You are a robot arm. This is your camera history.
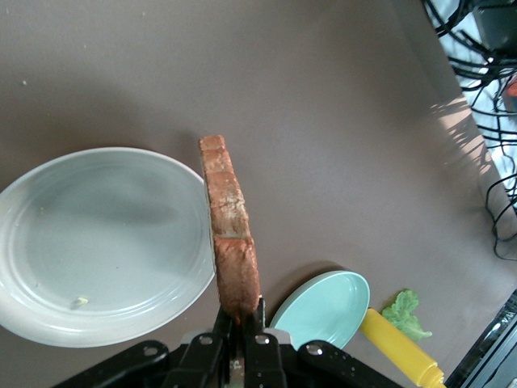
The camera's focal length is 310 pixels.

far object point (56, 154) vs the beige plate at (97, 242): The beige plate at (97, 242).
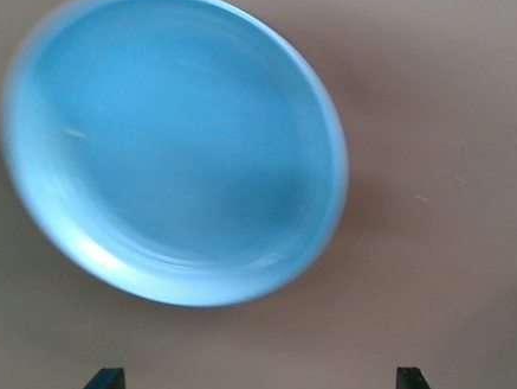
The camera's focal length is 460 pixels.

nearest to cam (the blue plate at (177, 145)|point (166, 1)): Point (166, 1).
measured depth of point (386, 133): 11.0in.
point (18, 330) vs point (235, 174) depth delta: 3.5in.
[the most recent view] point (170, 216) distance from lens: 12.3in.
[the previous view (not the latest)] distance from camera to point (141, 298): 12.8in.
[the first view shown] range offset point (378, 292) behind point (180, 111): 12.3in.
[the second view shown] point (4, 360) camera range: 15.7in.
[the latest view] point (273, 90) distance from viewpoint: 10.3in.
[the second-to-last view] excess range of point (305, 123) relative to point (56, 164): 4.9in.
